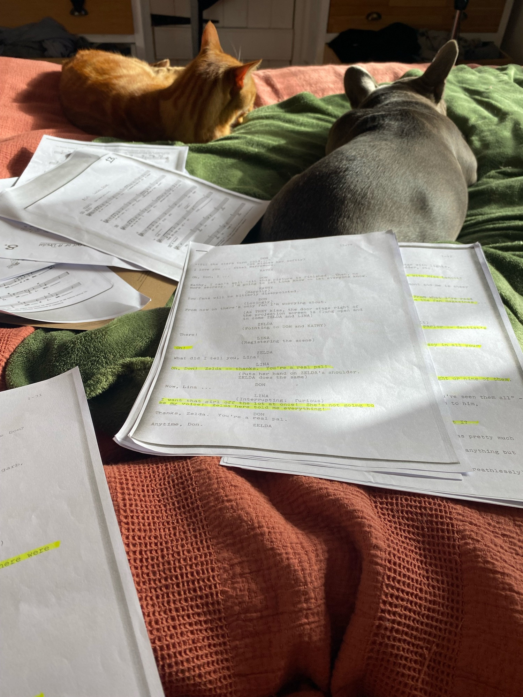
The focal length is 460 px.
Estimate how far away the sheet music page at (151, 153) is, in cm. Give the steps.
Endpoints: (29, 162), (188, 149)
Physical size ~ 32.3 cm
Size in the image = sqrt((188 - 29)**2 + (162 - 149)**2) = 160 px
Distance from the camera = focal length * physical size / size in the image = 460 * 32.3 / 160 = 92.9 cm
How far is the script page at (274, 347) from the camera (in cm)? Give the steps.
Endpoints: (129, 437), (450, 437)
Physical size ~ 31.6 cm
Size in the image = 450 - 129 = 321 px
Distance from the camera = focal length * physical size / size in the image = 460 * 31.6 / 321 = 45.3 cm
